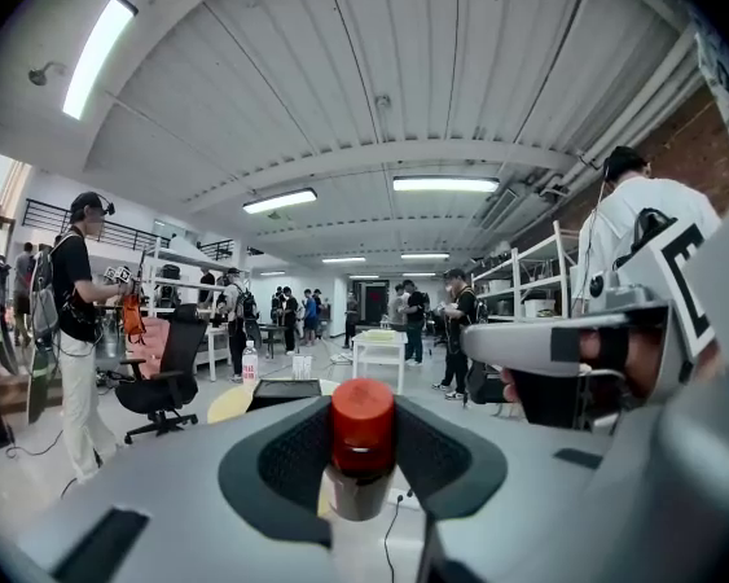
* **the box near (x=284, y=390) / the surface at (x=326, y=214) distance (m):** 3.51
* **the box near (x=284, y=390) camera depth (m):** 0.63
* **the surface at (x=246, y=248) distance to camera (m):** 4.10
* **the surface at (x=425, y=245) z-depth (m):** 5.06
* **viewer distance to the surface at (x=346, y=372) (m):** 3.18
